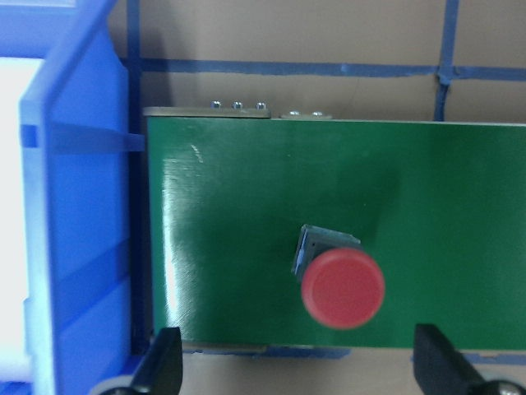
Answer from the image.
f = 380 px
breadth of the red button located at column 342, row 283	4.1 centimetres
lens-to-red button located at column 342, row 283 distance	18.9 centimetres
